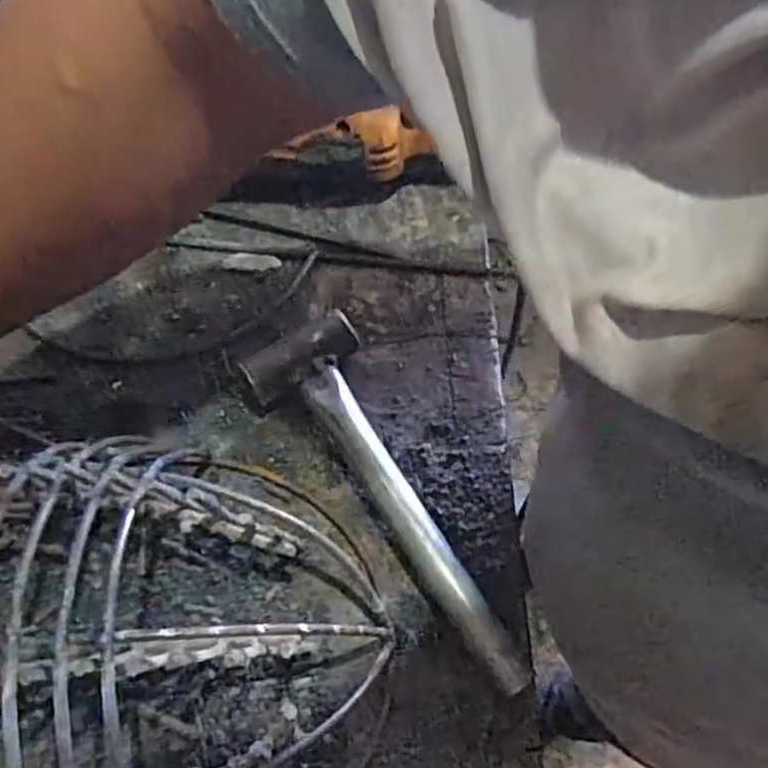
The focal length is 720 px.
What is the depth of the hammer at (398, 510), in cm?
41.2
